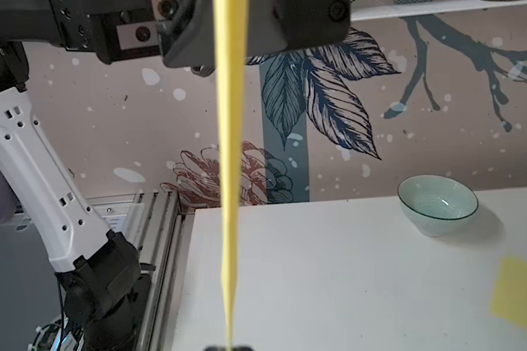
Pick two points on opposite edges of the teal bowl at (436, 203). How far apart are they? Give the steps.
Real size ≈ 11.4 cm
Edges: (413, 176), (461, 227)
Size in the image = √((461 − 413)² + (227 − 176)²) = 70 px
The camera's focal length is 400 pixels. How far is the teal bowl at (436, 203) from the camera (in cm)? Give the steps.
Depth = focal length × real size / size in the image = 400 × 11.4 / 70 = 65.1 cm
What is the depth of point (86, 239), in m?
0.458
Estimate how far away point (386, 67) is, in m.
0.707
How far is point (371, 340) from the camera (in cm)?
49.7
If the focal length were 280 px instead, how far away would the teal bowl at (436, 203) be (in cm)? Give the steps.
Depth = focal length × real size / size in the image = 280 × 11.4 / 70 = 45.6 cm
